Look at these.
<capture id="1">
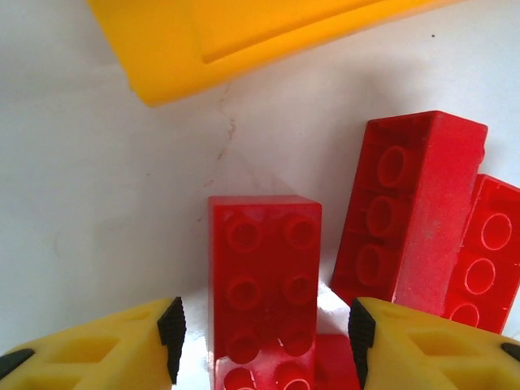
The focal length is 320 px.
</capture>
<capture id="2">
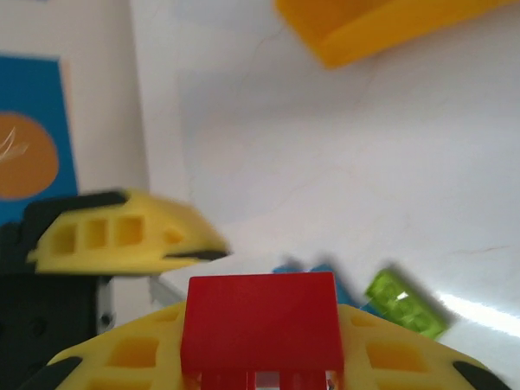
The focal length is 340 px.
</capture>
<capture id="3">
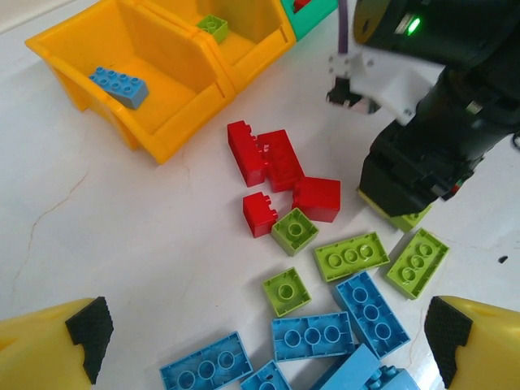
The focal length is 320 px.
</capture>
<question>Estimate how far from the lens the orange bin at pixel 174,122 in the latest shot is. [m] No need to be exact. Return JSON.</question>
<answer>{"answer_m": 0.32}</answer>
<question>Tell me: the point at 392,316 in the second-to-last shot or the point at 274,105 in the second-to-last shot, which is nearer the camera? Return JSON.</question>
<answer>{"answer": "point at 392,316 in the second-to-last shot"}</answer>
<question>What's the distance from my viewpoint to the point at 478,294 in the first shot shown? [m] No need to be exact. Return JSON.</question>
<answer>{"answer_m": 0.11}</answer>
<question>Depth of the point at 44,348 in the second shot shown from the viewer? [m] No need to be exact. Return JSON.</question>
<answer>{"answer_m": 0.13}</answer>
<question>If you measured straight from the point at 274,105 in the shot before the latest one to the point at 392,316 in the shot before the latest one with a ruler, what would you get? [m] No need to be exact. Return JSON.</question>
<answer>{"answer_m": 0.24}</answer>
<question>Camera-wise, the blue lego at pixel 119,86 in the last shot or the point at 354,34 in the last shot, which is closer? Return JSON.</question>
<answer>{"answer": "point at 354,34 in the last shot"}</answer>
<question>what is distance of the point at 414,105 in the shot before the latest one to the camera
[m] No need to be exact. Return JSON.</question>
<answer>{"answer_m": 0.25}</answer>
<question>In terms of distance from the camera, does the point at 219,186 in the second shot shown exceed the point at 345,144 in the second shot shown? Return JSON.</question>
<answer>{"answer": true}</answer>
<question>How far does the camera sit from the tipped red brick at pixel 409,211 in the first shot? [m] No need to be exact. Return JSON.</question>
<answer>{"answer_m": 0.09}</answer>
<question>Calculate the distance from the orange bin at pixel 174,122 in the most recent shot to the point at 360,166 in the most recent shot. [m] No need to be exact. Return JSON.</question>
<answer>{"answer_m": 0.21}</answer>
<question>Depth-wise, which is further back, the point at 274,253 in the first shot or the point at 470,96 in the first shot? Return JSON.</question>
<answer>{"answer": "point at 470,96 in the first shot"}</answer>
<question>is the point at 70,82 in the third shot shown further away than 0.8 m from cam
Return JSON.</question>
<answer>{"answer": false}</answer>
